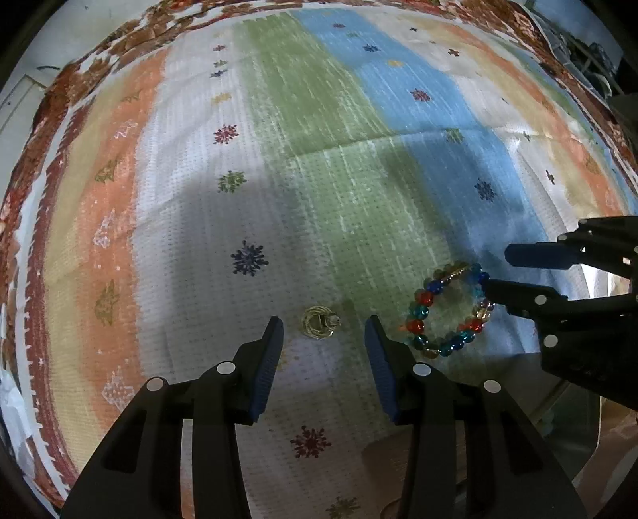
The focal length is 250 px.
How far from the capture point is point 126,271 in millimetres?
140

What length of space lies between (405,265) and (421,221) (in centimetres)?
3.5

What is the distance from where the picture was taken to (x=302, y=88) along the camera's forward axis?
0.189m

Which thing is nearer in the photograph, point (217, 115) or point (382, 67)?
point (217, 115)

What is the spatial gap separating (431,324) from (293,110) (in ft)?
0.646

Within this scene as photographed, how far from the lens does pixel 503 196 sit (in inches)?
6.44

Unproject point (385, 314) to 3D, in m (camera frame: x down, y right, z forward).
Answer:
(0.030, 0.037, 0.141)

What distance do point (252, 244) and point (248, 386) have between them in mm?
95

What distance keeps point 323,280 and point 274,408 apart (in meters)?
0.081

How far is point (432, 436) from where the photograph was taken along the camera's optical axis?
0.048m

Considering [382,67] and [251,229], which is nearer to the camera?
[251,229]

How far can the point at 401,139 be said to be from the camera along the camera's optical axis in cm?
17.3

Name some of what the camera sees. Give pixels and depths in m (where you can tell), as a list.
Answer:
- tablecloth (279, 168): 0.163 m
- beaded bracelet (449, 310)
- ring (319, 321)

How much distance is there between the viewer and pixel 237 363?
0.082 m

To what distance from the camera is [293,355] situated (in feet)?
0.430

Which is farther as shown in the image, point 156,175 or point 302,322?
point 156,175

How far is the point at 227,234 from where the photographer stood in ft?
0.489

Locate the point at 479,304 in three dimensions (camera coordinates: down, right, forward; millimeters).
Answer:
(28, 106, 141)
